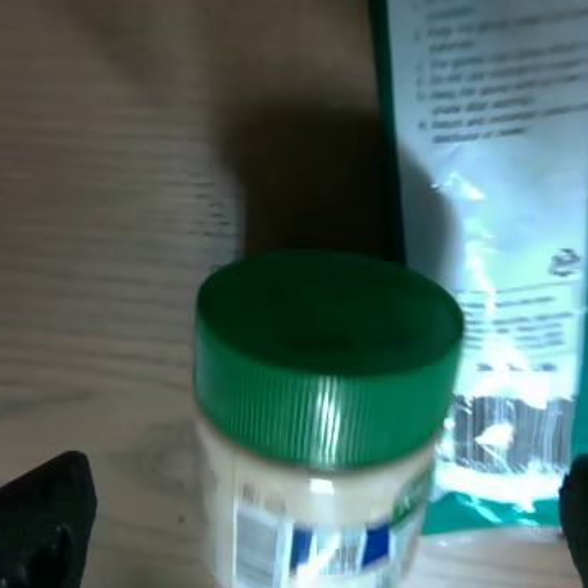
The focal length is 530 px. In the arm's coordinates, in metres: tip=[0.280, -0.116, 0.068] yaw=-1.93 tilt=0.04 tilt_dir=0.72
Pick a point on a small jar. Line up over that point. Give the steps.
Small jar: pixel (317, 441)
Going straight down, the gripper lands at: (320, 431)
Gap right in the picture ≈ -0.001 m
Gap up in the picture ≈ -0.003 m
Picture right, in the arm's axes = (cos(yaw), sin(yaw)) = (cos(-1.93), sin(-1.93)) = (-0.352, -0.936)
Picture up, in the arm's axes = (-sin(yaw), cos(yaw)) = (0.936, -0.352)
Move = gap right × picture right + gap up × picture up = -0.001 × (-0.352, -0.936) + (-0.003) × (0.936, -0.352) = (-0.002, 0.002) m
Target = tip + move = (0.280, -0.116) + (-0.002, 0.002) = (0.278, -0.114) m
Distance to move = √((-0.002)² + 0.002²) = 0.003 m
Lined up to begin with (within 0.02 m)? 0.003 < 0.02, so yes
